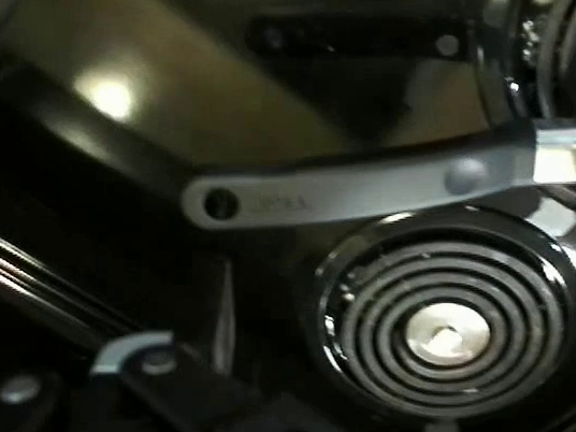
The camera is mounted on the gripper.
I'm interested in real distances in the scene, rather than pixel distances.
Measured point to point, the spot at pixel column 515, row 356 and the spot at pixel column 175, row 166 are twenty-five centimetres apart.
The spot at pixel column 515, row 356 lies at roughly fifty-two centimetres from the camera.
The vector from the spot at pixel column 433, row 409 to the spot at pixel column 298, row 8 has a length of thirty centimetres.
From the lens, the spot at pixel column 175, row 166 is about forty-nine centimetres away.
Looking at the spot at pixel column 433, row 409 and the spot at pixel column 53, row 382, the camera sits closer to the spot at pixel column 53, row 382.
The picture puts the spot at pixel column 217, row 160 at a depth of forty-eight centimetres.
